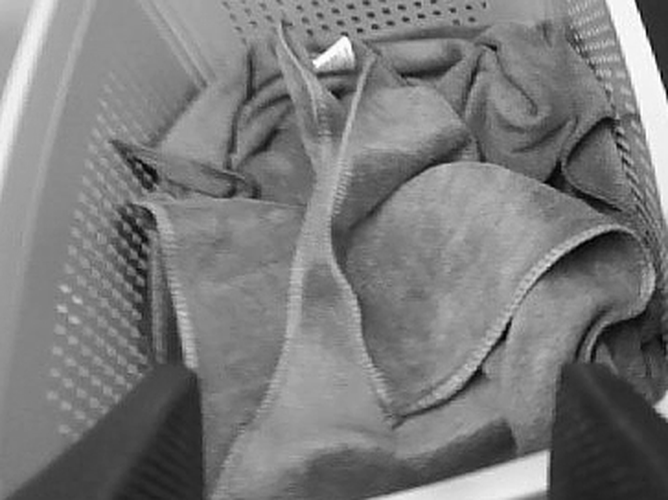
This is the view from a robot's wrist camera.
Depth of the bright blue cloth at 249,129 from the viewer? 0.504 m from the camera.
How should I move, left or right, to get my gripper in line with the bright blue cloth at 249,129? Left, I think.
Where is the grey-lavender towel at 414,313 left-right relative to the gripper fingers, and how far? For the grey-lavender towel at 414,313: 0.021 m to the right.
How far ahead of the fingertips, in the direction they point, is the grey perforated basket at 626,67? 0.254 m ahead.
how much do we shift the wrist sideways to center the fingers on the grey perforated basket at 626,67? Approximately 0.104 m to the right.
